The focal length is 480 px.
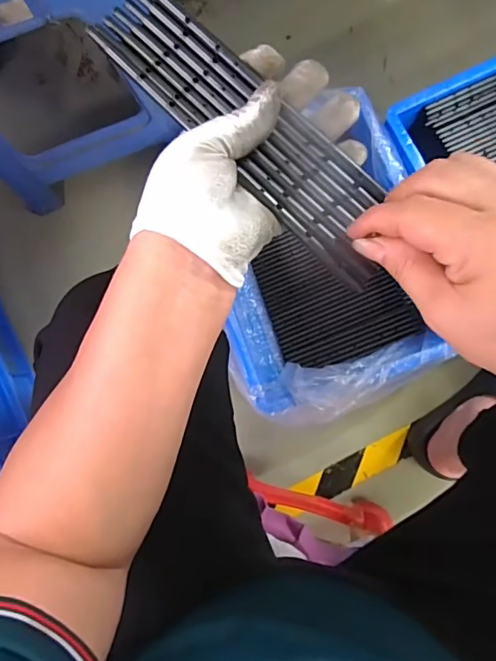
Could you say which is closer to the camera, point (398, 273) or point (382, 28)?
point (398, 273)

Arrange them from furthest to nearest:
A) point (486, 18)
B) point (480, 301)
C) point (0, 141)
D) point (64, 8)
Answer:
1. point (486, 18)
2. point (0, 141)
3. point (64, 8)
4. point (480, 301)

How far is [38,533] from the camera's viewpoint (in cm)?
27.3

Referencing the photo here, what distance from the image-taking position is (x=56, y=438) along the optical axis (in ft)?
0.892

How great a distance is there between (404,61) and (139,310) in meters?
0.775

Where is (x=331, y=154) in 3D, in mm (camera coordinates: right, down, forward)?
(49, -105, 280)

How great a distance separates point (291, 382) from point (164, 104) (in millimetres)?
489

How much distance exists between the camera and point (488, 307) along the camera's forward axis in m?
0.225

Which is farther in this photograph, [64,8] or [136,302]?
[64,8]

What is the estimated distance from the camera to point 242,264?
0.853 ft

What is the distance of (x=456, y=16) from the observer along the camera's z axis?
0.814 metres

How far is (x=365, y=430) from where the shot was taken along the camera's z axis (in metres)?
0.785

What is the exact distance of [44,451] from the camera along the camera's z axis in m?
0.275

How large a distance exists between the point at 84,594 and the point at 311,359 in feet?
1.766

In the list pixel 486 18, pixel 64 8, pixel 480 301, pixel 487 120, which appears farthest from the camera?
pixel 486 18

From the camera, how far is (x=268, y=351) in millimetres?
779

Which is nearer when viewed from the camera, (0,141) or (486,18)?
(0,141)

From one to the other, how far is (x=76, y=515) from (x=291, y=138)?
9.73 inches

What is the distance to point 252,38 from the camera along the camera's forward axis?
2.659ft

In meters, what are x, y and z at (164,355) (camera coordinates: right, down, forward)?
(-0.046, 0.012, 0.260)

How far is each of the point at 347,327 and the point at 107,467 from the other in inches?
21.57

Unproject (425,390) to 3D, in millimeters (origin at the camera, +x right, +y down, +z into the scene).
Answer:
(269, 88, 775)

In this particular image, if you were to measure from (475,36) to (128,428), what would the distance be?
3.000 feet
